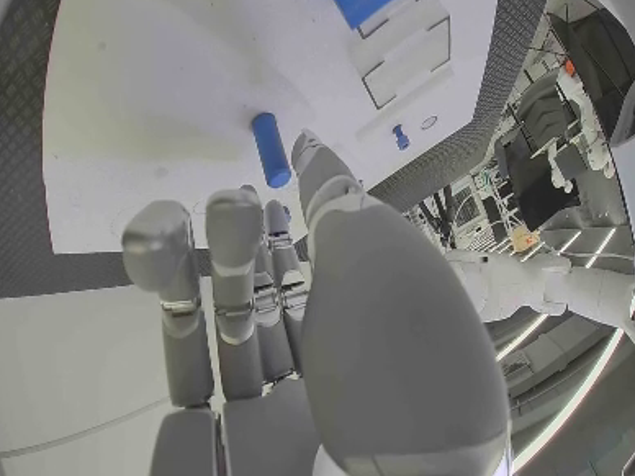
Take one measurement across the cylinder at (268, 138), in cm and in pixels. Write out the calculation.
Real size ≈ 4.4 cm
Opposite edges: (262, 113), (281, 186)
Size in the image = sqrt((281 - 262)^2 + (186 - 113)^2) = 75 px
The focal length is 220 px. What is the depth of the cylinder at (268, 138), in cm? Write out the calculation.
Depth = focal length * real size / size in the image = 220 * 4.4 / 75 = 12.9 cm
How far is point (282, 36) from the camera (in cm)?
10.0
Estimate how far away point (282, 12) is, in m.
0.09
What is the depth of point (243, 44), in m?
0.09
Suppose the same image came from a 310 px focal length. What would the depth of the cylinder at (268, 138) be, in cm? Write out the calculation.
Depth = focal length * real size / size in the image = 310 * 4.4 / 75 = 18.2 cm
